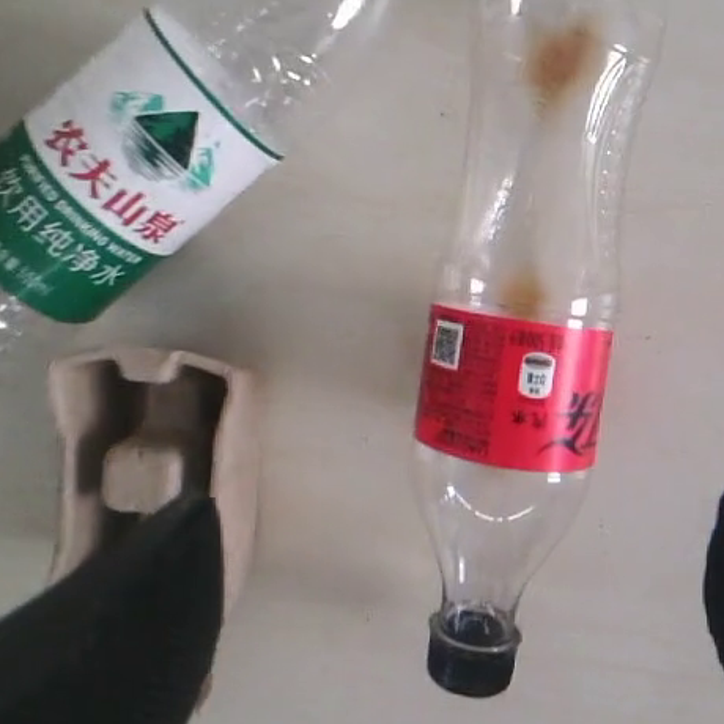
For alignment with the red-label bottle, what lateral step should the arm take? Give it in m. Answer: right by 0.015
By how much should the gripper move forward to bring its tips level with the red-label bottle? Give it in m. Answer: 0.109
